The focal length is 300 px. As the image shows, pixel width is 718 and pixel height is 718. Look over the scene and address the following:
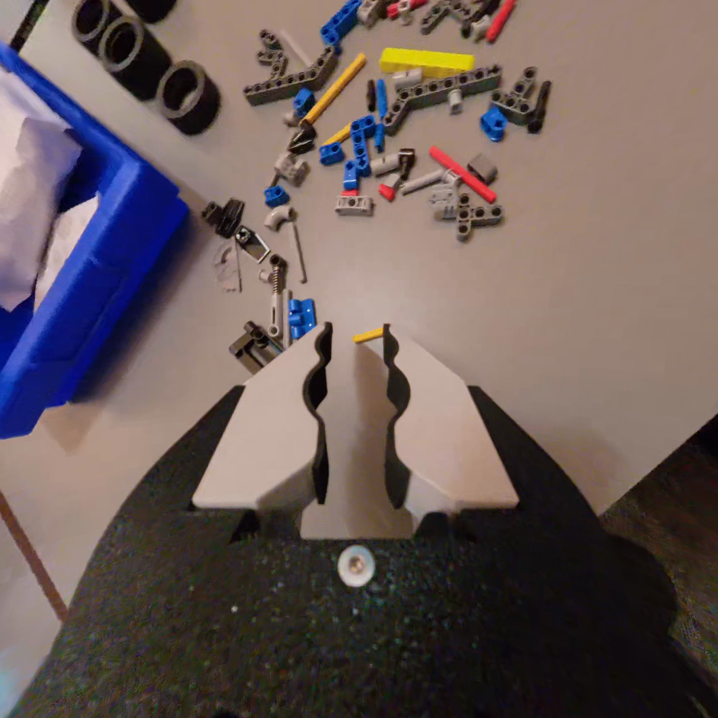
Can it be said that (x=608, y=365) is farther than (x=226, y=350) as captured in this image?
No

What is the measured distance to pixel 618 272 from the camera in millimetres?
147

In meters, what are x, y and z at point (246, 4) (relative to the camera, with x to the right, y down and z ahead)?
(-0.081, -0.253, 0.215)

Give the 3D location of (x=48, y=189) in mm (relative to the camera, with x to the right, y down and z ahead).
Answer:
(-232, -126, 225)

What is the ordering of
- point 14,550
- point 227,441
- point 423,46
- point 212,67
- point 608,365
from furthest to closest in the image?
point 14,550 > point 212,67 > point 423,46 > point 608,365 > point 227,441

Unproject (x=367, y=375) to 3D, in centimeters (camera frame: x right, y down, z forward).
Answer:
(0.5, 1.0, 17.8)

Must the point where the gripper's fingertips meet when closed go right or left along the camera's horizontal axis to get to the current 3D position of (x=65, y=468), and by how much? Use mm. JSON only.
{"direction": "left", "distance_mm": 231}

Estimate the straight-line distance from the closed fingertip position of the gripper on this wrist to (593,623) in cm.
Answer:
12.5

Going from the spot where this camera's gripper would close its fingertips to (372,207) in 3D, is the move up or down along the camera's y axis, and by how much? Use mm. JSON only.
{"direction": "up", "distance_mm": 77}

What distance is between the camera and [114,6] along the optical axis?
0.236 meters

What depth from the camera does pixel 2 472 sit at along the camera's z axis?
257mm

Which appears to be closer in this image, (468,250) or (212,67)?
(468,250)

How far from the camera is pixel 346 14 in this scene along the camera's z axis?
0.608 feet

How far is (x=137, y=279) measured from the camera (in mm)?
213

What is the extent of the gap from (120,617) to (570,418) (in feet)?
0.573

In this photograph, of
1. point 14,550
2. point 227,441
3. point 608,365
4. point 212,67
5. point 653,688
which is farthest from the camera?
point 14,550

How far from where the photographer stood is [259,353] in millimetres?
192

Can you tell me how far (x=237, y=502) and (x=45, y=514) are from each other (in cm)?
30.1

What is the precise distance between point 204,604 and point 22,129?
0.319 metres

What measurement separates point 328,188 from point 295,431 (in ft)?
0.556

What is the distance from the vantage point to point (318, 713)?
37 mm

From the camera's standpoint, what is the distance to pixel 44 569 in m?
0.238

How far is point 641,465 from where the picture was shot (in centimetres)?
14.0

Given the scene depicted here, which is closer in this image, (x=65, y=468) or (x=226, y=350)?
(x=226, y=350)

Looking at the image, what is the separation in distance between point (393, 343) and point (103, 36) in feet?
1.047

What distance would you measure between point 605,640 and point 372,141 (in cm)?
22.6

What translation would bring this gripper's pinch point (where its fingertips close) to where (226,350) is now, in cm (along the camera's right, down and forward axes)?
(-9.0, 0.9, 5.2)
